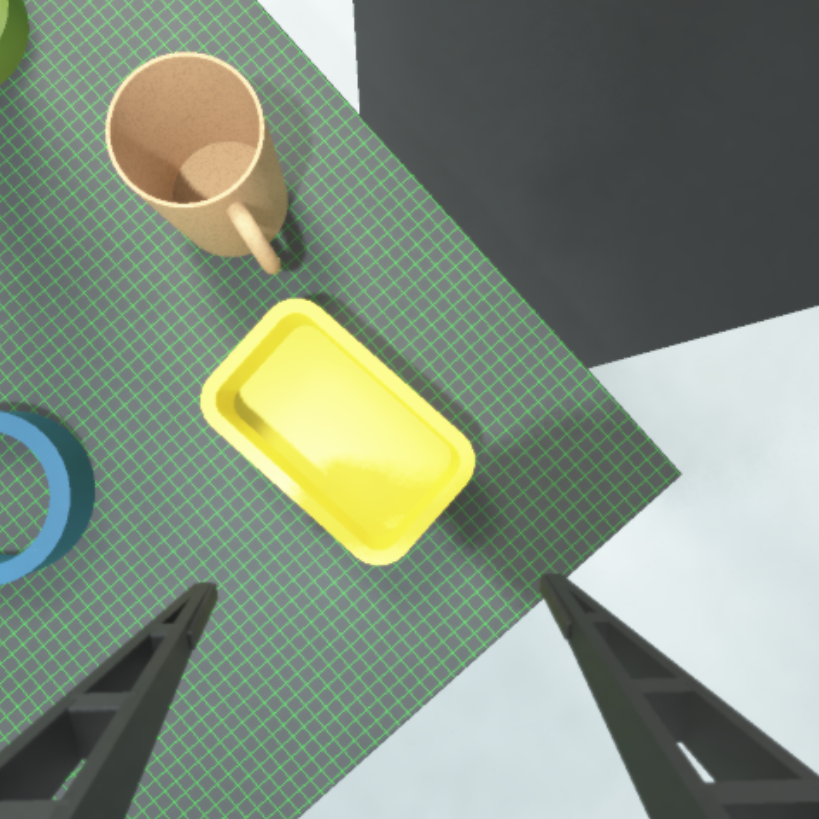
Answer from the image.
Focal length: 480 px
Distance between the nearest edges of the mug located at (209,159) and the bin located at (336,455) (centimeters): 1.8
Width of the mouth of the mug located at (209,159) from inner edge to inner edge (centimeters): 7.1
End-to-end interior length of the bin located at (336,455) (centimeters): 12.3
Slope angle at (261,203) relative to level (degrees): 88
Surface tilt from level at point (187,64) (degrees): 88
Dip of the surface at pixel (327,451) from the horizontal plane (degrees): 0
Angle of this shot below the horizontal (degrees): 86
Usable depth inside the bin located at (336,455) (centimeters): 3.3
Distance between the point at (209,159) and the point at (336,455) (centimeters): 19.4
